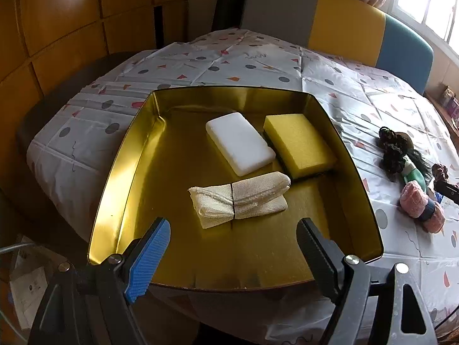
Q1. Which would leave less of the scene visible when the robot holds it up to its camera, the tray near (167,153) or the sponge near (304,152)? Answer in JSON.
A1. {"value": "the tray"}

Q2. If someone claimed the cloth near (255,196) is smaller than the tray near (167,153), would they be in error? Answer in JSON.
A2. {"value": "no"}

